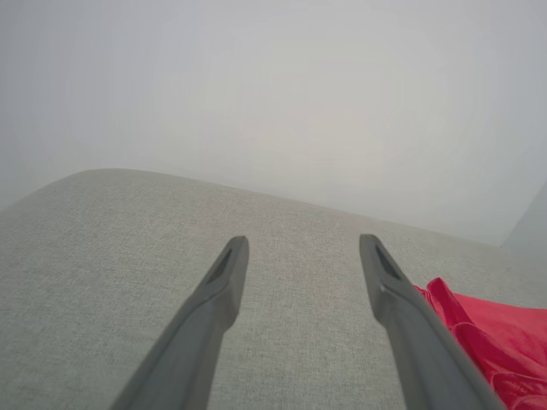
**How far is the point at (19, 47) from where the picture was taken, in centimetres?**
50.8 cm

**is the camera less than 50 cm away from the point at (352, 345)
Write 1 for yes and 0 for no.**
1

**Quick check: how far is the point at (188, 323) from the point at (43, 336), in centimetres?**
21.0 cm

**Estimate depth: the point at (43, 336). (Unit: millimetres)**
212 mm

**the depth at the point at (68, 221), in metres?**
0.326 m

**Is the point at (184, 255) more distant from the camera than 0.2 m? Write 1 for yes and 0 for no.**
1

